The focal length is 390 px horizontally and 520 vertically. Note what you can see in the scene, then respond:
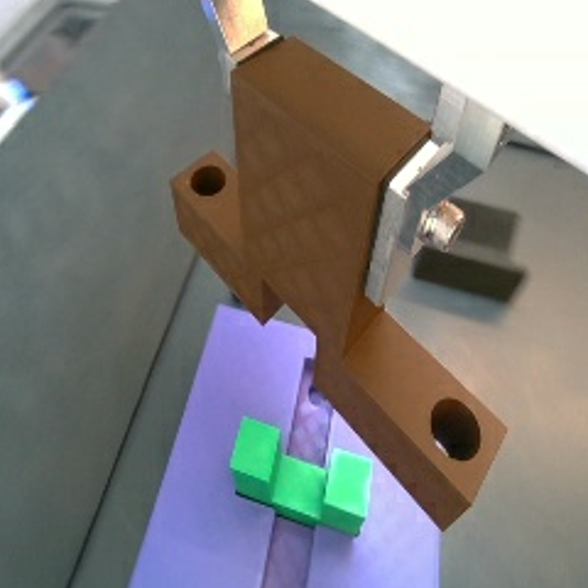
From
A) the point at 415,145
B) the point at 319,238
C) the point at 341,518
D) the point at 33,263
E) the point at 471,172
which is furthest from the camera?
the point at 33,263

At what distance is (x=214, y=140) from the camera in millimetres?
544

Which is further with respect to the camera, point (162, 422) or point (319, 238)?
point (162, 422)

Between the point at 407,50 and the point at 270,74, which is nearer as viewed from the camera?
the point at 407,50

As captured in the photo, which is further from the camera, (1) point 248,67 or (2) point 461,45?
(1) point 248,67

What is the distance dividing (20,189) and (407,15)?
1.288 feet

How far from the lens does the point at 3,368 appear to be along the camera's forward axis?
321 mm

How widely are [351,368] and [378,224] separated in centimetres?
6.0

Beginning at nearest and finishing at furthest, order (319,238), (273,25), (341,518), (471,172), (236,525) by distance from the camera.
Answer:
1. (471,172)
2. (319,238)
3. (341,518)
4. (236,525)
5. (273,25)

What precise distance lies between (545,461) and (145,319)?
1.418 feet

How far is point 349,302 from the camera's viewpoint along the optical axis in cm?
14.3

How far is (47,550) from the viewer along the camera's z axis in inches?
12.81

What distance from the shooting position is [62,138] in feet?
1.267

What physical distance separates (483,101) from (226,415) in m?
0.316

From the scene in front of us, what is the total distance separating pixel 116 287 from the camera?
0.406 metres

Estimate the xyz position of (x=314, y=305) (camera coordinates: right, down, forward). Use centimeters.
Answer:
(0.9, 0.3, 16.2)

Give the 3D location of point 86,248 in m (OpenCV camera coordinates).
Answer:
(-0.212, -0.035, 0.388)

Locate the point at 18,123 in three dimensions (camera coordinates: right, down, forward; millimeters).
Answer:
(-261, -121, 357)

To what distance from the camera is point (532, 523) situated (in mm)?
360

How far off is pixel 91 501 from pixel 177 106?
364 mm

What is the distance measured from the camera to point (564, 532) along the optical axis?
0.357 metres

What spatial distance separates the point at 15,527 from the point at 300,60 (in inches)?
13.99

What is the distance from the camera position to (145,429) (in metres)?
0.399
